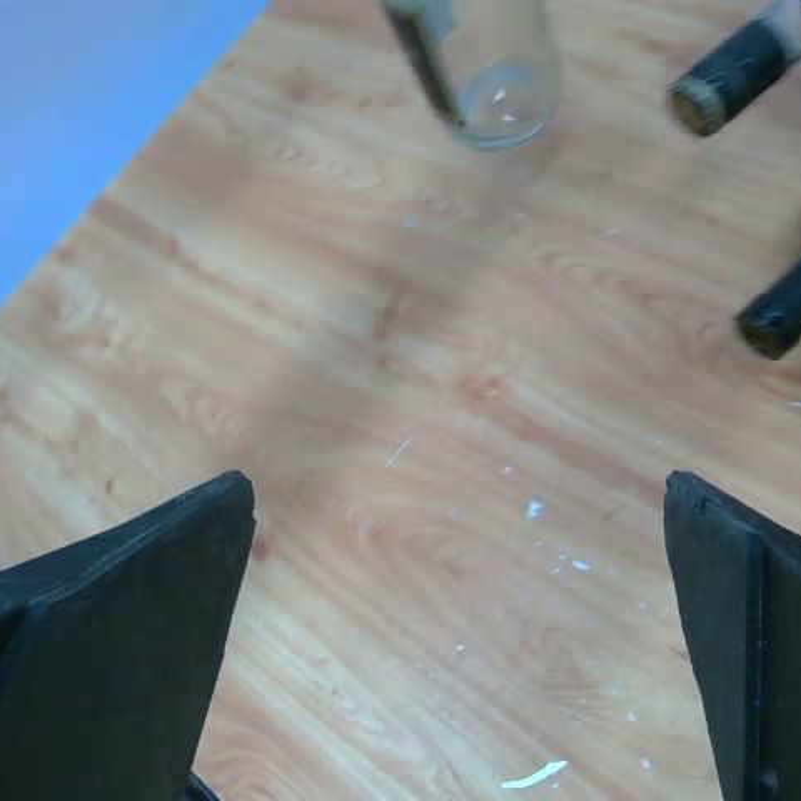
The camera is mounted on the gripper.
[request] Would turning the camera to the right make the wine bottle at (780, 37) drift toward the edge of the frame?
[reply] No.
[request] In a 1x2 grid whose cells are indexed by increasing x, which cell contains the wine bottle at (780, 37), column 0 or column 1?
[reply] Column 1.
